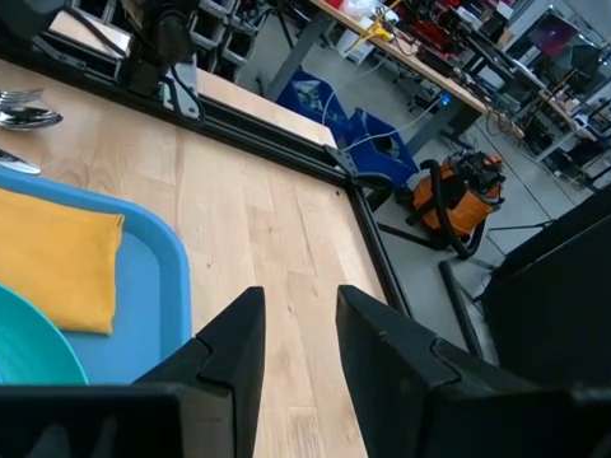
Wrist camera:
| end effector aim correction toward the plate located at (29, 349) | left 16 cm, down 11 cm |
| forward gap from fingertips along the approach axis to the plate located at (29, 349) | 13 cm |
| the yellow cloth located at (37, 243) distance from viewpoint | 34 cm |
